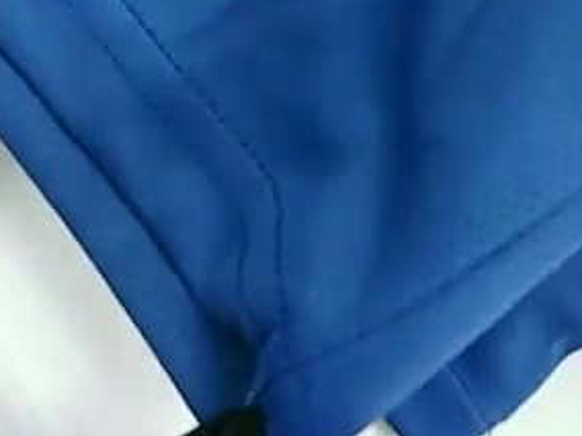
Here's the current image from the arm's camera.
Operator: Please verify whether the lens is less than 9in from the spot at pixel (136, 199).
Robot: Yes
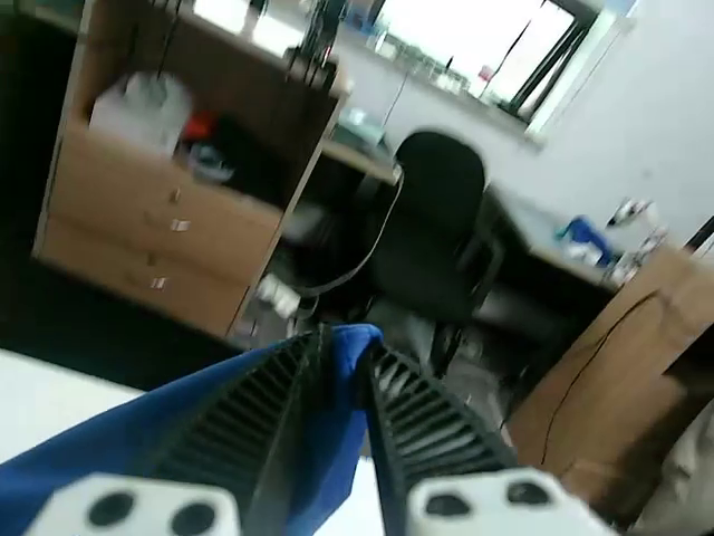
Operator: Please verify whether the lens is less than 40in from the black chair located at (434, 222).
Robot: No
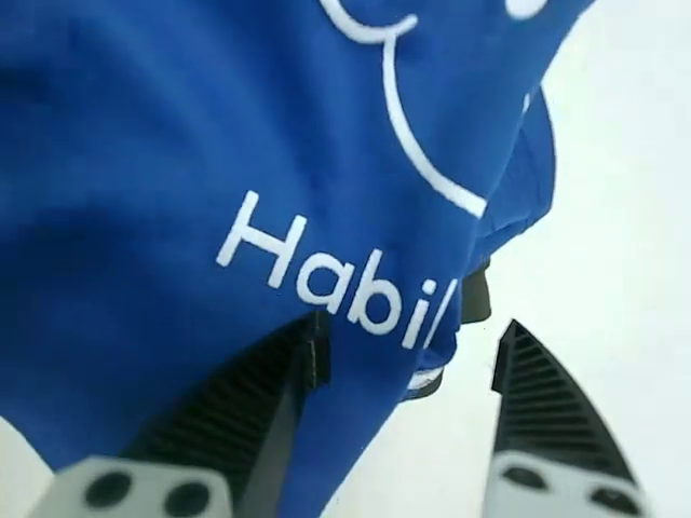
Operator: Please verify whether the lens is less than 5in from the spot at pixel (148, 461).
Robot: Yes
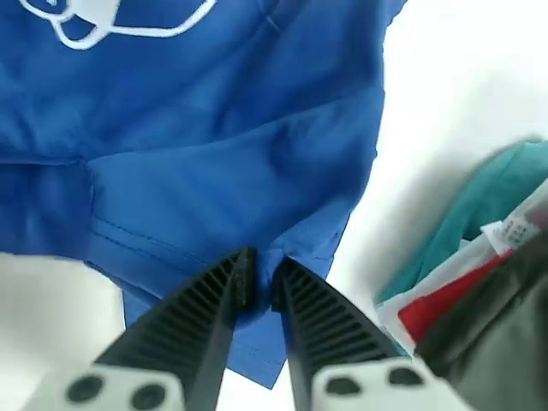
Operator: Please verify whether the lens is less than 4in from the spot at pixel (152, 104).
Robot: No
